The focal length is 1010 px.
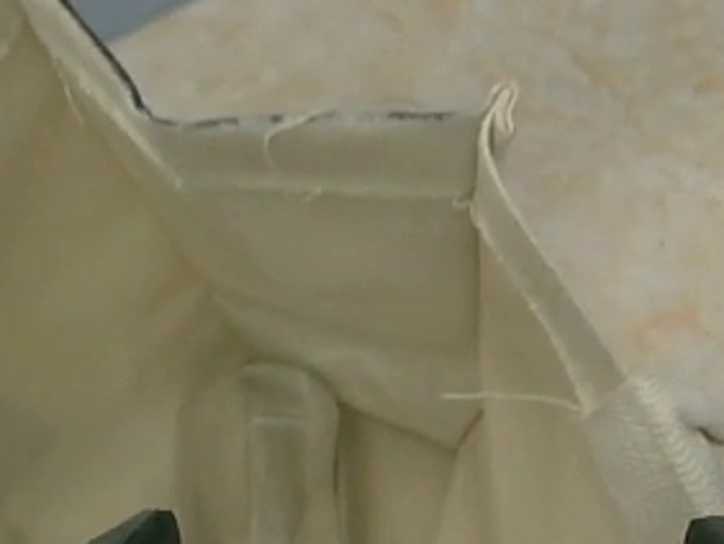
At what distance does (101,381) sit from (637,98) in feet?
1.191

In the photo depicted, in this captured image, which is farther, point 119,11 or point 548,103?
point 119,11

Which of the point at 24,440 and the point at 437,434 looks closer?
the point at 24,440

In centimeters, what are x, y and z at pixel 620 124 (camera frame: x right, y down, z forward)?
(14.9, -8.4, 57.9)

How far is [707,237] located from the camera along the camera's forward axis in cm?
52.7

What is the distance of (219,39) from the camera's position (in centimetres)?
65.6

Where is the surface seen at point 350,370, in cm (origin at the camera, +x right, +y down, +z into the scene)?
(-0.4, 4.2, 42.1)

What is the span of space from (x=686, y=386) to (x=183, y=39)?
38.0 centimetres

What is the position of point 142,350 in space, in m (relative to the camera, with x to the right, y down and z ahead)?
(-0.081, 0.030, 0.383)

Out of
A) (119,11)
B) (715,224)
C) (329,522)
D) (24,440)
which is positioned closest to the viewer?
(24,440)

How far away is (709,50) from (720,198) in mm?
114

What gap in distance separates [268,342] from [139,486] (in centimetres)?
7.7

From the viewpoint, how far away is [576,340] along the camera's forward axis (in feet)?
0.715

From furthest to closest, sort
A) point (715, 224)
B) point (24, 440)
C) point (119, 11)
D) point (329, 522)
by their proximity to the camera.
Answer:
point (119, 11) > point (715, 224) > point (329, 522) > point (24, 440)

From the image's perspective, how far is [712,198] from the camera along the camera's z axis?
54.1cm

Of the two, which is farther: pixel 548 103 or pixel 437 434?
pixel 548 103

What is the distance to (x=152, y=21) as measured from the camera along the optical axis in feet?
2.208

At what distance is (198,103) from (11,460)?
323 mm

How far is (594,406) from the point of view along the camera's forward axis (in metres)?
0.207

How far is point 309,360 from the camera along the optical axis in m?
0.422

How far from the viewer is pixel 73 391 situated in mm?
361

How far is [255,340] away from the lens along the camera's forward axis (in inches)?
16.58

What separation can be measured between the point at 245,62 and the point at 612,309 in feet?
0.915
